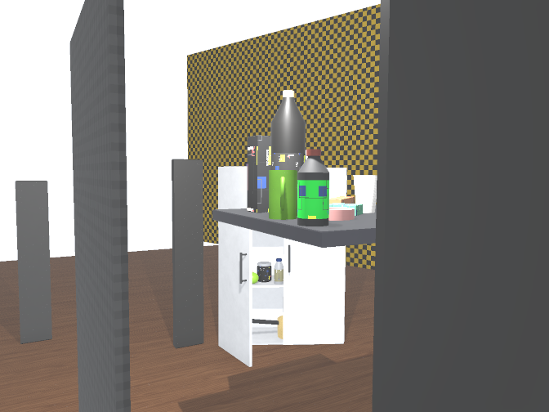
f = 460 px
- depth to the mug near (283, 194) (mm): 1004
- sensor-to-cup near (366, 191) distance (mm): 1224
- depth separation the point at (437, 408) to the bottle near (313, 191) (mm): 164
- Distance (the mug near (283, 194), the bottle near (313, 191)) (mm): 114
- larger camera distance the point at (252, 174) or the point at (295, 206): point at (252, 174)
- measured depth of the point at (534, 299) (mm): 852
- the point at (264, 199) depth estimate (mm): 1229
